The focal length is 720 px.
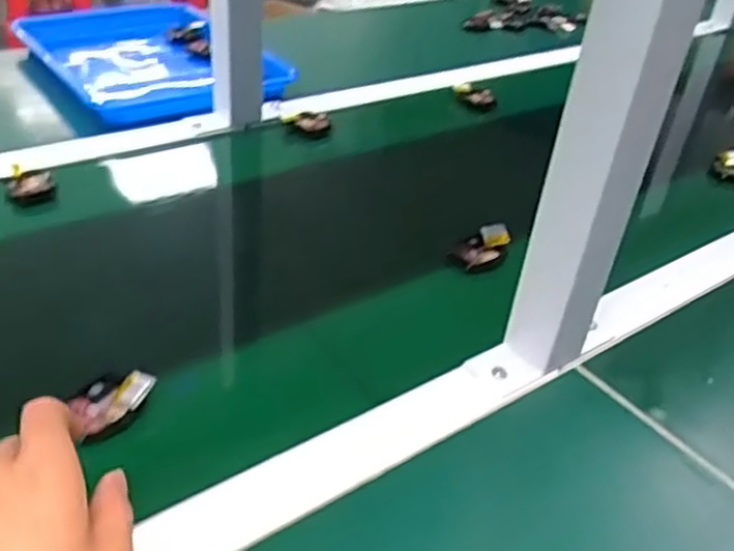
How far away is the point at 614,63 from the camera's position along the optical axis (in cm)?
37.6

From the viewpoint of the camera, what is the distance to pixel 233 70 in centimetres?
73.4

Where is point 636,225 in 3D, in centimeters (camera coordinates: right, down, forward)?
(60.8, -11.3, 161.9)

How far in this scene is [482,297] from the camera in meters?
0.662

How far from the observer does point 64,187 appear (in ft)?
2.078

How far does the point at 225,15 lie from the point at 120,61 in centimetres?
30.2

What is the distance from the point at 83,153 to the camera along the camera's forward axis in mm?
659

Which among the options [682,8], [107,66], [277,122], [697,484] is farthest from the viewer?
[107,66]

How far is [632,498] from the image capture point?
0.428 meters

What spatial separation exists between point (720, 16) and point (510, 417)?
112.9 centimetres

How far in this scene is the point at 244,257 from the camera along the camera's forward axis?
2.862 ft

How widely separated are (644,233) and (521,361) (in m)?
1.259

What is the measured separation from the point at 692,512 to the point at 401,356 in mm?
360

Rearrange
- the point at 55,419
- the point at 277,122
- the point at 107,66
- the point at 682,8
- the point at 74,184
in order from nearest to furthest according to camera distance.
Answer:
the point at 55,419, the point at 682,8, the point at 74,184, the point at 277,122, the point at 107,66

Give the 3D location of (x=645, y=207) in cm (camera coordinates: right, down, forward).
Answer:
(61.3, -14.9, 157.9)

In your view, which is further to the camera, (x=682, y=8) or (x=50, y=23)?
(x=50, y=23)

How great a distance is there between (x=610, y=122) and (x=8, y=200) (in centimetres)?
49.8

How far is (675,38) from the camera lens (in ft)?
1.271

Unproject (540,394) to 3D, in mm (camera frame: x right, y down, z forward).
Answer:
(119, 81, 490)

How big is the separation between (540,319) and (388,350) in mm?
287

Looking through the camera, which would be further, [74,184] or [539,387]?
[74,184]

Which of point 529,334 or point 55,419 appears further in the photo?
point 529,334

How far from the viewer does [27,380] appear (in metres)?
1.053
